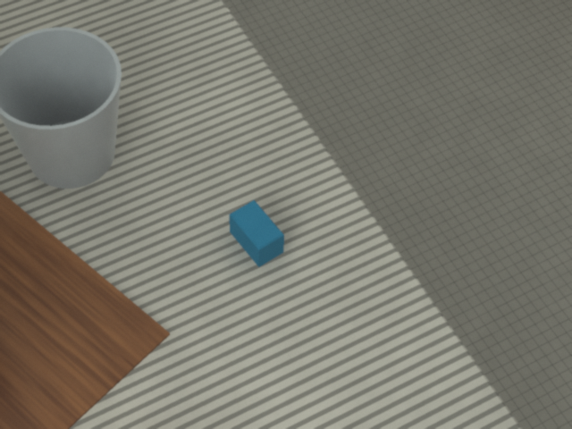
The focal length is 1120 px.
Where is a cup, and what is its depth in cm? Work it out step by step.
Position in the image: (60, 95)
Edges: (60, 28), (60, 188)
Span in pixels = 188 - 28 = 160 px
Real span ≈ 11.5 cm
Distance = focal length · real span / span in pixels = 1120 · 11.5 / 160 = 80.5 cm
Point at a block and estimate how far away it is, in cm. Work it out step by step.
Position in the image: (256, 233)
Edges: (237, 209), (275, 256)
Span in pixels = √((275 - 237)² + (256 - 209)²) = 60 px
Real span ≈ 4.2 cm
Distance = focal length · real span / span in pixels = 1120 · 4.2 / 60 = 78.4 cm
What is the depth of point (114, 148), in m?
0.822
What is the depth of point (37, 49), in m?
0.791
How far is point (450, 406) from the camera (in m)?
0.725
